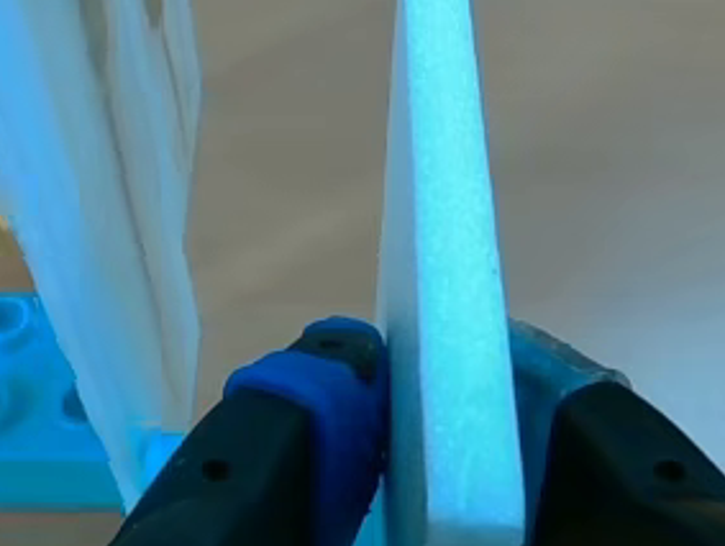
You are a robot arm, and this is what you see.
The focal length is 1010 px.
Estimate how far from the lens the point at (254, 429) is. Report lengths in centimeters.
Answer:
The camera sees the point at (254, 429) at a depth of 11.8 centimeters.
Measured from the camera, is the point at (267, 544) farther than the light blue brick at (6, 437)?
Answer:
no
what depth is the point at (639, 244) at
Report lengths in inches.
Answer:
The camera is separated from the point at (639, 244) by 8.1 inches.
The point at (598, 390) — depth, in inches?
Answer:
The point at (598, 390) appears at a camera distance of 4.8 inches.
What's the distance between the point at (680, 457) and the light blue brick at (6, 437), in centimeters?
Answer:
The real-world distance between the point at (680, 457) and the light blue brick at (6, 437) is approximately 10.4 centimeters.
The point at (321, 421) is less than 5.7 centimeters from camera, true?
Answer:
no
